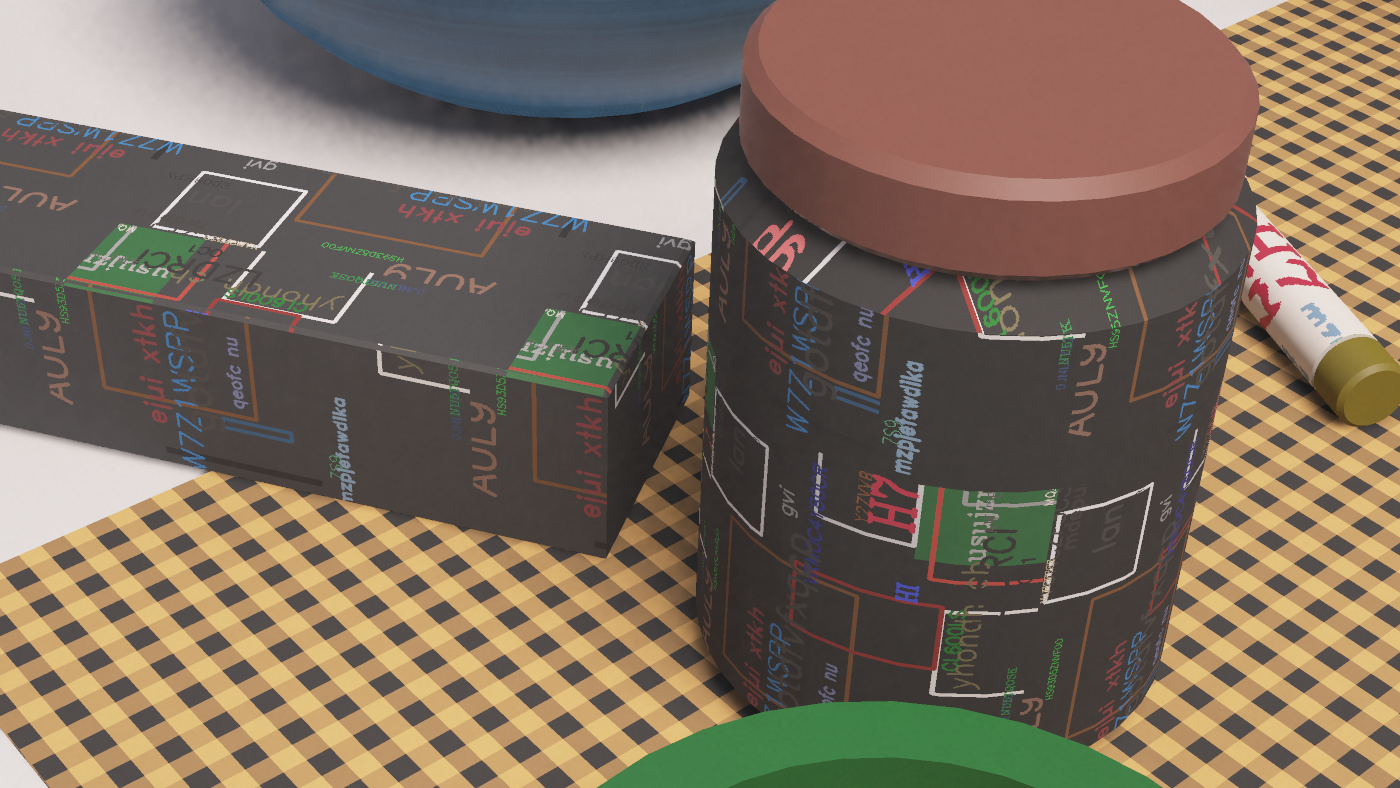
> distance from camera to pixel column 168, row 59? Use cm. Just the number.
50.5
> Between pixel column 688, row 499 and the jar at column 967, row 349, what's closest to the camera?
jar at column 967, row 349
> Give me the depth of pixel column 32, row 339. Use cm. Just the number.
37.5
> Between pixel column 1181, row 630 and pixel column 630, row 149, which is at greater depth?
pixel column 630, row 149
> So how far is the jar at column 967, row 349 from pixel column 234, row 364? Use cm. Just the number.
14.4
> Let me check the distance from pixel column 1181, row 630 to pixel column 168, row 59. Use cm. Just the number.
27.7
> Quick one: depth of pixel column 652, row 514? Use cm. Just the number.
37.7
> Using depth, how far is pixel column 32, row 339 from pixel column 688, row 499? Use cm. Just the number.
11.7
